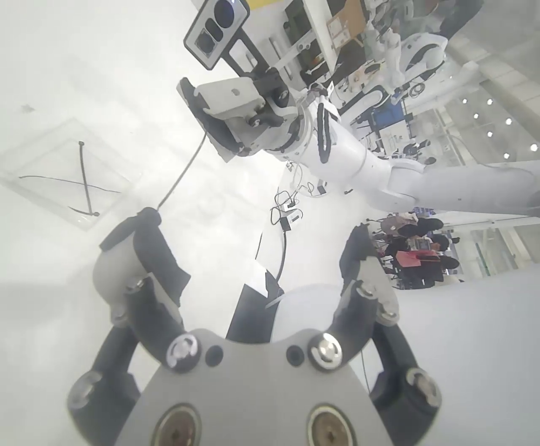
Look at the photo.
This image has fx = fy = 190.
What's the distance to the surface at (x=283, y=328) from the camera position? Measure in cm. I'd say 39.7 cm.
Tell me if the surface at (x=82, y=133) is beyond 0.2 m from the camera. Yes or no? Yes.
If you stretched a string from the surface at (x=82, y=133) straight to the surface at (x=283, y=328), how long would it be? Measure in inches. Close to 18.8 in.
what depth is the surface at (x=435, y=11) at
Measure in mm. 1816 mm, roughly.
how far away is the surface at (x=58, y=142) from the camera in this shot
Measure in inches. Around 9.5 in.
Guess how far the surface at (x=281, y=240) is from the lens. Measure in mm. Looks like 1691 mm.
